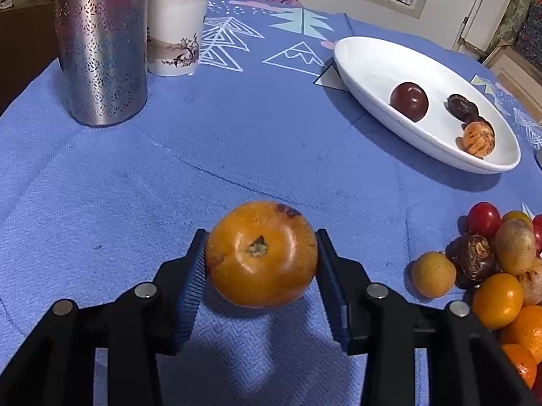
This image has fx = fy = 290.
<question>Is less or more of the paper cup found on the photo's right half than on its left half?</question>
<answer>less</answer>
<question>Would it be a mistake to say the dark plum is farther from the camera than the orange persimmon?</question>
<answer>no</answer>
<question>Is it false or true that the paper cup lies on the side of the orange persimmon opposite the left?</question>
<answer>false</answer>
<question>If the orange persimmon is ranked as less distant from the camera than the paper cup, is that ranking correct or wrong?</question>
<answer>correct</answer>
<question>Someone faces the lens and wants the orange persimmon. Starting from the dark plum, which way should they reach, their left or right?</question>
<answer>right</answer>
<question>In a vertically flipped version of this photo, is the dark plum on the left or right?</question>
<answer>right</answer>
